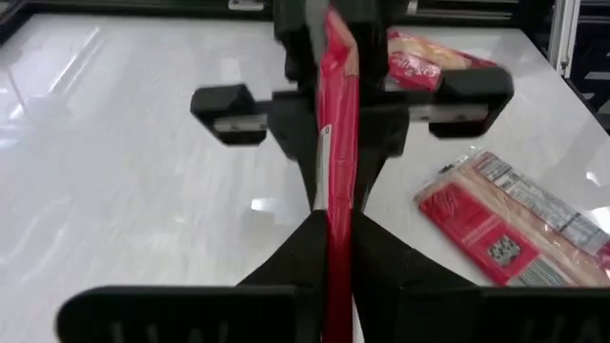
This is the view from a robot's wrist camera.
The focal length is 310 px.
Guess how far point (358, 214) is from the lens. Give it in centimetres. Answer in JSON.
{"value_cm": 9.9}
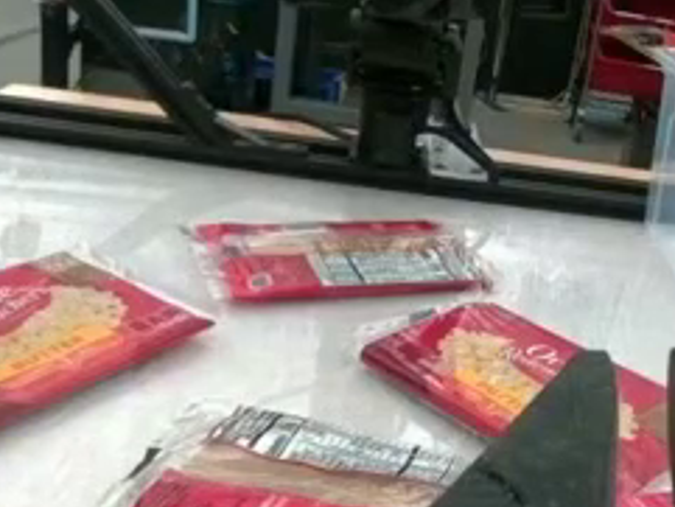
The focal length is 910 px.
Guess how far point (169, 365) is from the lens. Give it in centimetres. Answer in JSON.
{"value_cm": 45.9}
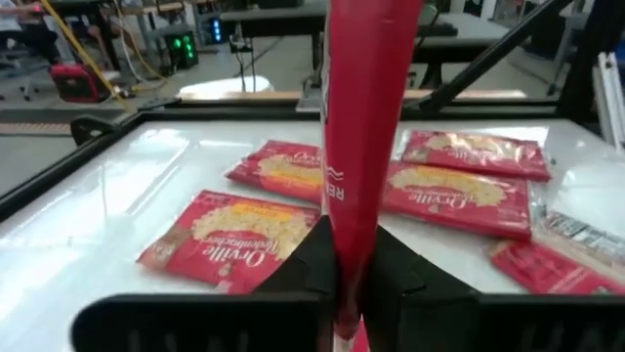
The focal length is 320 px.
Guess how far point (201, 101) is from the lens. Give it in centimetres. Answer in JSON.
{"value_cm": 61.0}
